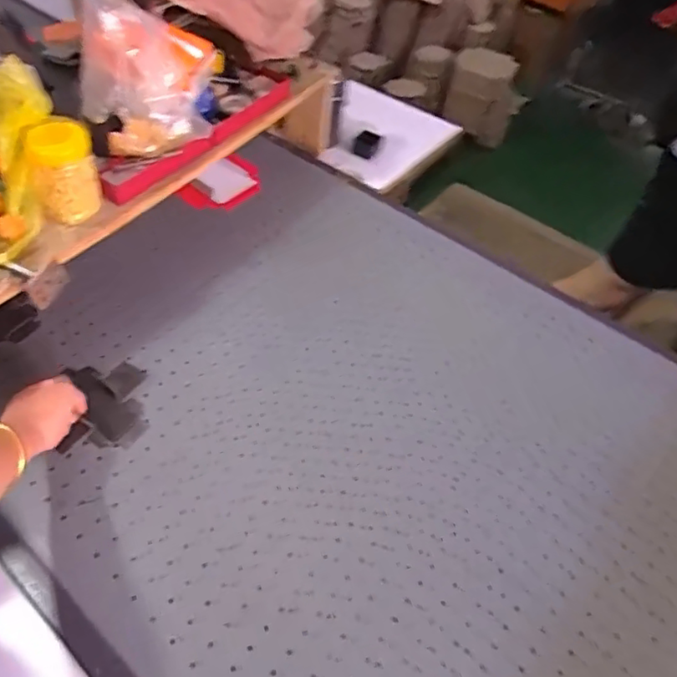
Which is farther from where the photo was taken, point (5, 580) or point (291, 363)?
point (291, 363)

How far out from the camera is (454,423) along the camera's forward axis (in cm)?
82.6

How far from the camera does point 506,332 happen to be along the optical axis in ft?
3.038

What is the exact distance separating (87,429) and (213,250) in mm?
378

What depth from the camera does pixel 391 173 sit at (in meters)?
1.230

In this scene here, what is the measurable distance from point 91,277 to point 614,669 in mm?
844

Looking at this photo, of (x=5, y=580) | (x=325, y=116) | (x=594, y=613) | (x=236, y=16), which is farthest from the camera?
(x=325, y=116)

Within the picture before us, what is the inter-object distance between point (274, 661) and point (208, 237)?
2.122 feet

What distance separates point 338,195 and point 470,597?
0.743 metres

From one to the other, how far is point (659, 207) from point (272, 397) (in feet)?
3.222

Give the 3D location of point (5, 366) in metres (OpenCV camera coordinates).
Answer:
(-0.477, 0.039, 0.787)

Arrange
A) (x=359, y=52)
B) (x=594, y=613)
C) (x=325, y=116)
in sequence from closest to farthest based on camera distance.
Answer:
(x=594, y=613)
(x=325, y=116)
(x=359, y=52)

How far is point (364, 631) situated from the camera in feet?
2.123

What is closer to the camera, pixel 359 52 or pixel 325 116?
pixel 325 116

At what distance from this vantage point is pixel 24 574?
62.3 centimetres

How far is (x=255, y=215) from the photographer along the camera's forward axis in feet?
3.521

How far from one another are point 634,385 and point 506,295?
21.5 cm

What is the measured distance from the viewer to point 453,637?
657mm

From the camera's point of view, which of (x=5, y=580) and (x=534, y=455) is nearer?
(x=5, y=580)

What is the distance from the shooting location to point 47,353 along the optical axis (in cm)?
81.3

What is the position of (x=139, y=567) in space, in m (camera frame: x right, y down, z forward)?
(-0.224, 0.254, 0.644)

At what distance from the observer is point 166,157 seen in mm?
809

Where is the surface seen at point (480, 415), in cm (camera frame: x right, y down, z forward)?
(18.6, 10.2, 83.6)
